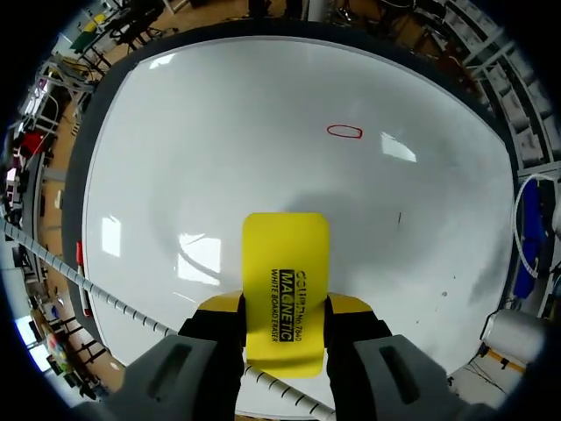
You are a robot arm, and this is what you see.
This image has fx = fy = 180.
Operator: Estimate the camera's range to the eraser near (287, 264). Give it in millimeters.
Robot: 92 millimeters or so.
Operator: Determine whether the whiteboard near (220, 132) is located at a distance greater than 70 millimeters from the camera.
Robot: yes
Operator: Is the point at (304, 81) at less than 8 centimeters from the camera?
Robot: no
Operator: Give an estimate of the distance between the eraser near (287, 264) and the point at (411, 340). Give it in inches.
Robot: Roughly 9.3 inches in a straight line.
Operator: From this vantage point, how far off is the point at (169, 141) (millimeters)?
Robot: It's 169 millimeters away.
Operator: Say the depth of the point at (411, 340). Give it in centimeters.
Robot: About 16.2 centimeters.
